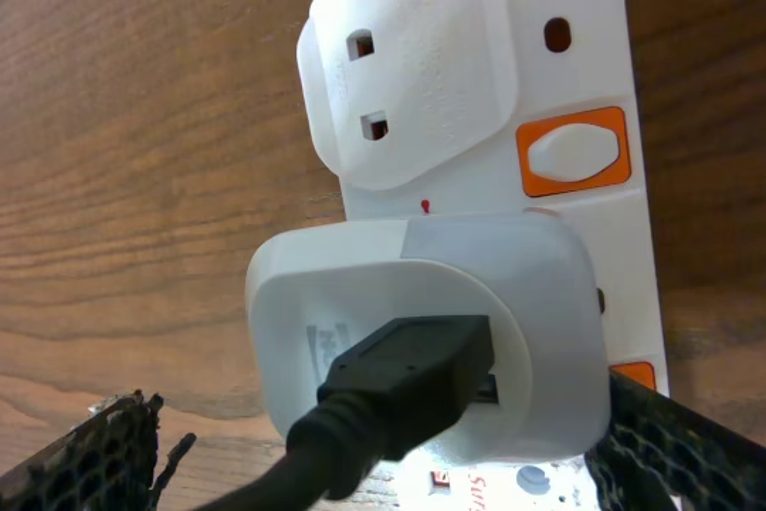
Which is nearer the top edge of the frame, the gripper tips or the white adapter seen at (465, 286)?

The white adapter seen at (465, 286) is nearer the top of the frame than the gripper tips.

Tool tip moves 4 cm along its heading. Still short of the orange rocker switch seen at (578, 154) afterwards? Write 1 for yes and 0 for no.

0

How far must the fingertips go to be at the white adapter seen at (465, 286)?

42 mm from the fingertips.

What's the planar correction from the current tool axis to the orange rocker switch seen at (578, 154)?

Shift 47 mm to the right and 51 mm up.

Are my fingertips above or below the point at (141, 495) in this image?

In the image, the fingertips are above the point at (141, 495).

